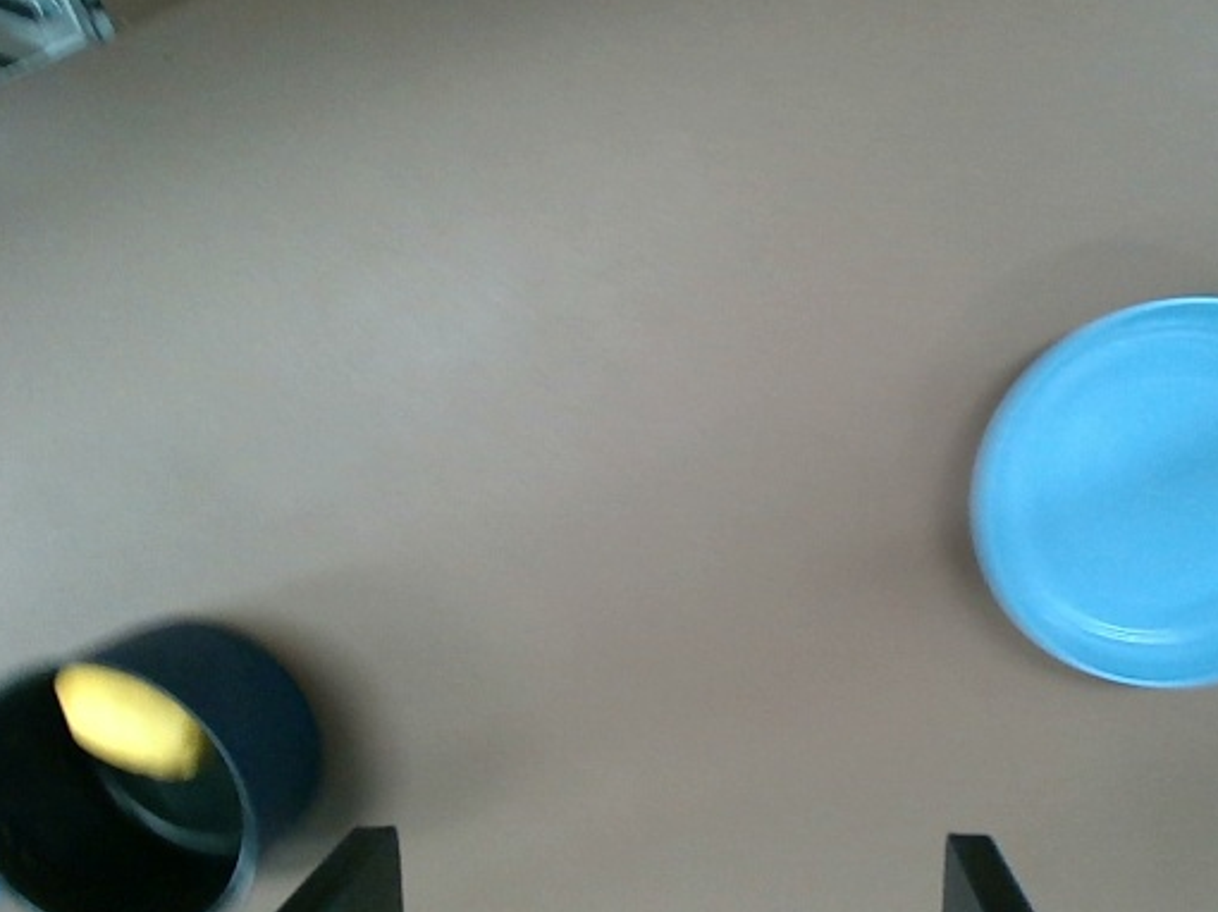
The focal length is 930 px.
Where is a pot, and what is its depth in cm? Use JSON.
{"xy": [256, 710], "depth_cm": 51.1}
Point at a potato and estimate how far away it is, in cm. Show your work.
Pixel: (130, 719)
Edges: (53, 686), (201, 760)
Size in the image = sqrt((201 - 53)^2 + (760 - 686)^2) = 165 px
Real size: about 8.8 cm
Depth = focal length * real size / size in the image = 930 * 8.8 / 165 = 49.6 cm
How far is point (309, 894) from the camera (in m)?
0.125
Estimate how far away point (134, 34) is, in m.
0.485
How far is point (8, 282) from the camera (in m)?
0.522
